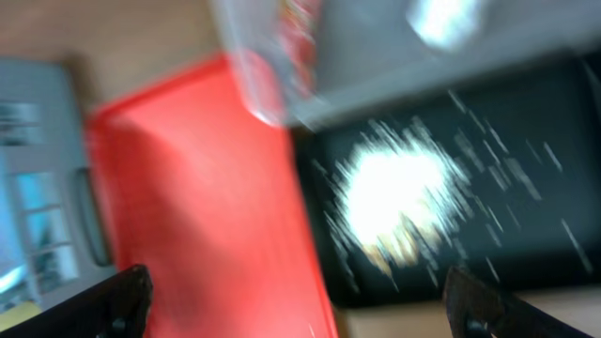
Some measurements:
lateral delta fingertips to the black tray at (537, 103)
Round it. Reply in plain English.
In the left-right direction, the black tray is displaced from the claw by 8 inches to the right.
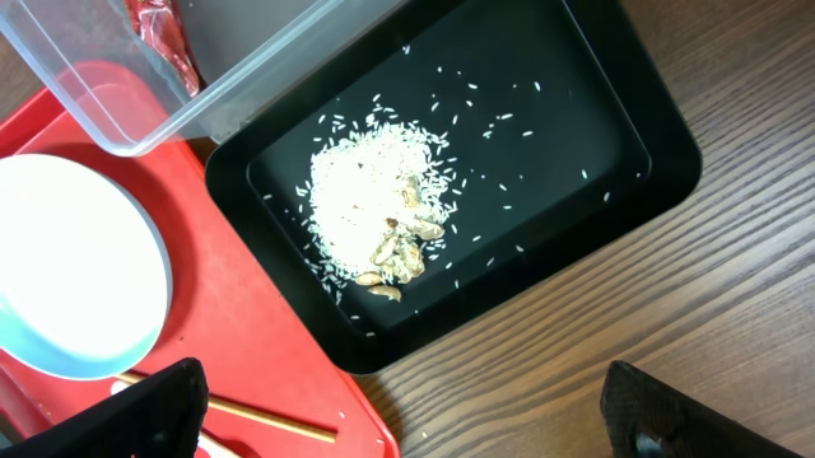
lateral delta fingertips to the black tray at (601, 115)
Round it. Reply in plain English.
In the left-right direction, the black tray is displaced from the claw by 5 inches to the right.
